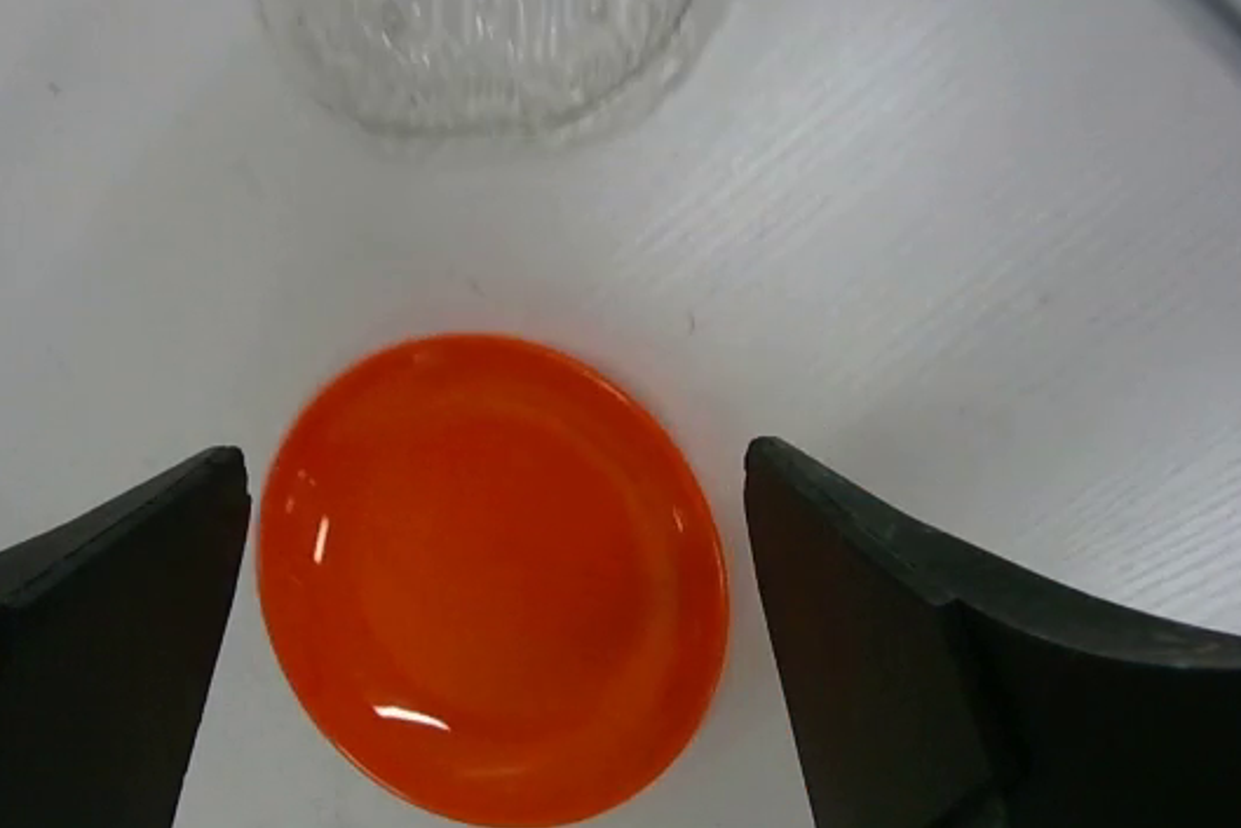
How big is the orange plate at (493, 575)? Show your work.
Real span ~ 15.2 cm
Edges: (492, 336), (492, 824)
Span in pixels = 824 - 336 = 488 px
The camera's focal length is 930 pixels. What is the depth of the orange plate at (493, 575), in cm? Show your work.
Depth = focal length * real span / span in pixels = 930 * 15.2 / 488 = 29.0 cm
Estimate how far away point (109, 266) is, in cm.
32.9
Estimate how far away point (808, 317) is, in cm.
25.1
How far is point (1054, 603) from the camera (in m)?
0.08
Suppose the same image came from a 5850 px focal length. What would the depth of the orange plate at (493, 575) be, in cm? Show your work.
Depth = focal length * real span / span in pixels = 5850 * 15.2 / 488 = 182.2 cm
